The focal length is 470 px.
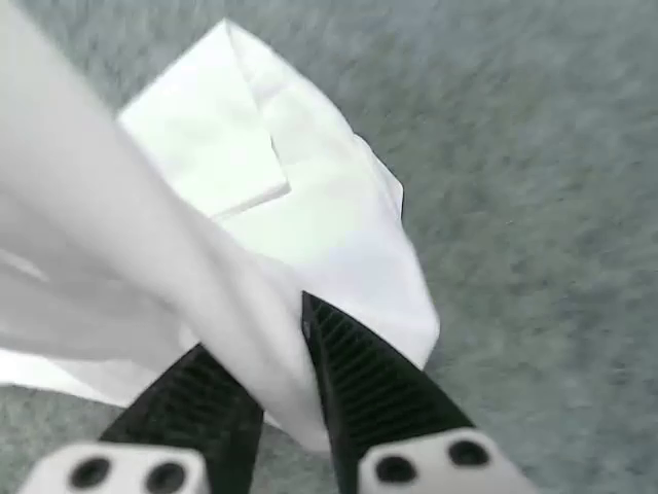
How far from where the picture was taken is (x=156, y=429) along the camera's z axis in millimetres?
85

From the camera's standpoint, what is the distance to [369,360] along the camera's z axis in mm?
107

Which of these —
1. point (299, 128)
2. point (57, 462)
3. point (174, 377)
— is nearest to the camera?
point (57, 462)

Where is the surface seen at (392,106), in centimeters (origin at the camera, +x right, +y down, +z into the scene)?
(3.1, -6.0, 20.9)

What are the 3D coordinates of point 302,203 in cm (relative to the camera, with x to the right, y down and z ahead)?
(-0.8, -1.4, 17.7)

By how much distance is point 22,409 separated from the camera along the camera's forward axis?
0.729ft

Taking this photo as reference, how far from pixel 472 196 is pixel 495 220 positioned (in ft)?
0.049

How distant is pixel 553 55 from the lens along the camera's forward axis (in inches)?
8.08

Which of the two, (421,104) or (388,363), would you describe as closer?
(388,363)

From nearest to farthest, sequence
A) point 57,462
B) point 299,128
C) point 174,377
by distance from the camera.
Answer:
point 57,462
point 174,377
point 299,128

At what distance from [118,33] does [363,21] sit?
0.112 m

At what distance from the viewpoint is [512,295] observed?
0.687 ft

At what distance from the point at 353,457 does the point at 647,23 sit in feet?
0.741

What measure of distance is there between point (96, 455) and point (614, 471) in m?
0.225

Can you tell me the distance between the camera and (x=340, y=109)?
211 millimetres

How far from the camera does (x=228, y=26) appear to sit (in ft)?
0.674

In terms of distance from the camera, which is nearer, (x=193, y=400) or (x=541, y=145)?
(x=193, y=400)

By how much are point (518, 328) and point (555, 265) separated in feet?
0.107

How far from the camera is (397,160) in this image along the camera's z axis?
21.0 centimetres

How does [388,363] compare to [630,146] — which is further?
[630,146]

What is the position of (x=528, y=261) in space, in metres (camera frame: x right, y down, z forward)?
(0.092, 0.009, 0.209)

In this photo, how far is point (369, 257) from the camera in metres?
0.176

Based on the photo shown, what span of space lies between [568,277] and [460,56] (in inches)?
4.29
